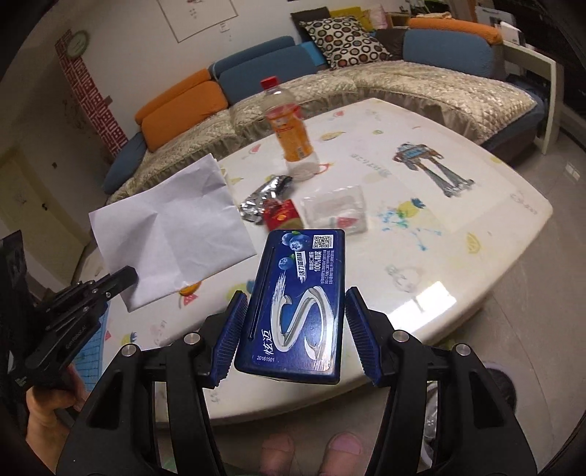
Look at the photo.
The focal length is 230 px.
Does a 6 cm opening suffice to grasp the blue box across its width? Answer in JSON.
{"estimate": true}
